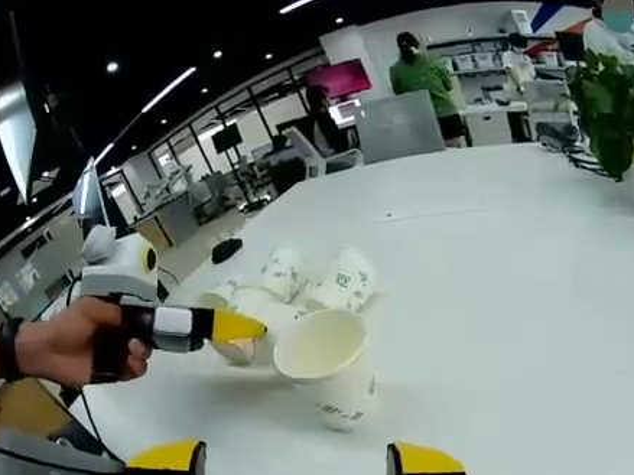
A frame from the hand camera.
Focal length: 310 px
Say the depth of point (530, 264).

Roughly 33.5 cm.

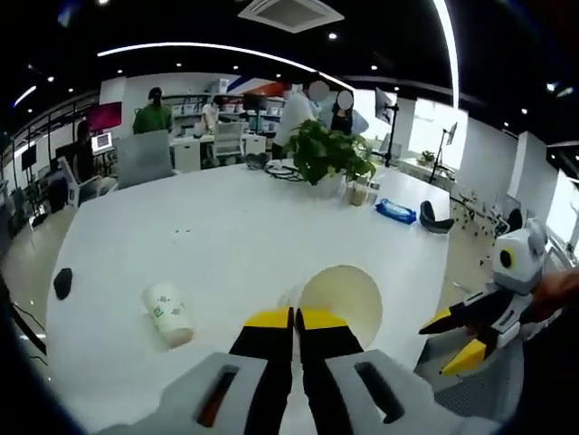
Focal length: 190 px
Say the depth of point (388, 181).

Roughly 122.2 cm.

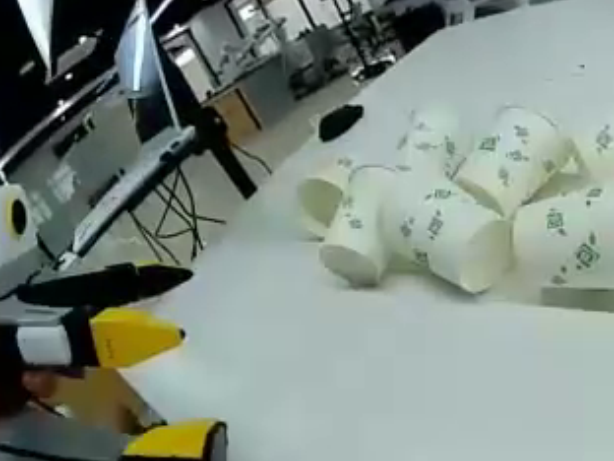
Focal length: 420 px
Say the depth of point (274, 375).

Roughly 32.4 cm.

